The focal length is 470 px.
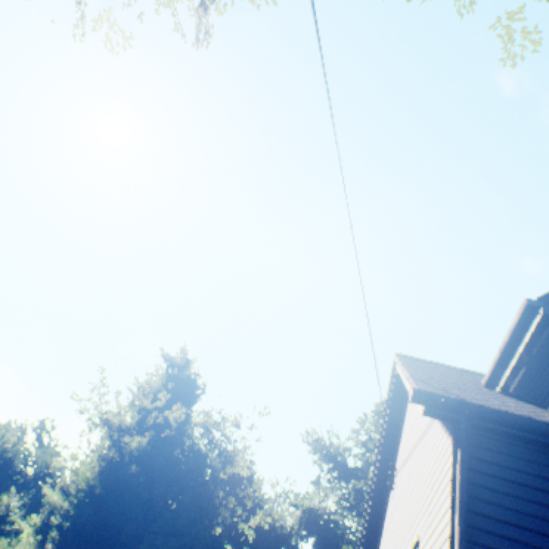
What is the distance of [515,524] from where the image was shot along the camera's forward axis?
5.95m

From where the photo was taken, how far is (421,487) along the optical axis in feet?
27.5

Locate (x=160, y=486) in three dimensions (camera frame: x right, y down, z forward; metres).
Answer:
(-7.16, 12.82, 29.83)

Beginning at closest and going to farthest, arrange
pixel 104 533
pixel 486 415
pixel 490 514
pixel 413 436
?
pixel 490 514 → pixel 486 415 → pixel 413 436 → pixel 104 533

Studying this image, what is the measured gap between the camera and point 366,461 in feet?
169

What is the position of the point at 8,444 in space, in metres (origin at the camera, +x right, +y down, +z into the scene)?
(-35.74, 22.42, 63.06)

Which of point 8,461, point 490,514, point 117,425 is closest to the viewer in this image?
point 490,514

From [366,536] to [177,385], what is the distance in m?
27.3

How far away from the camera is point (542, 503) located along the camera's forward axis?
610cm

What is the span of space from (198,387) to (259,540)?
2215cm

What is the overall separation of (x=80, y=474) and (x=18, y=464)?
124 ft

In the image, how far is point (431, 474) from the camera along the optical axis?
7.65 metres

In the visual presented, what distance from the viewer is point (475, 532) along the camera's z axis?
5892mm

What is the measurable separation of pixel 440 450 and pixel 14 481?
228 feet

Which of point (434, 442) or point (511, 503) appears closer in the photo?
point (511, 503)

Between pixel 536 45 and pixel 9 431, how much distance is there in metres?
72.1

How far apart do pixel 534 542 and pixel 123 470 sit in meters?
28.7

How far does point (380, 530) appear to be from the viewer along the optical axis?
14.0 meters

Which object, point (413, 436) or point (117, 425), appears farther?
point (117, 425)

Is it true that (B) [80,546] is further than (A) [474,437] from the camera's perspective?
Yes

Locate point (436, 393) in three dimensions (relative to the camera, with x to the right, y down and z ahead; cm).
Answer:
(211, 154, 658)

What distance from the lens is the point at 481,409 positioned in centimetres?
645

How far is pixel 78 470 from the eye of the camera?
33.1 m
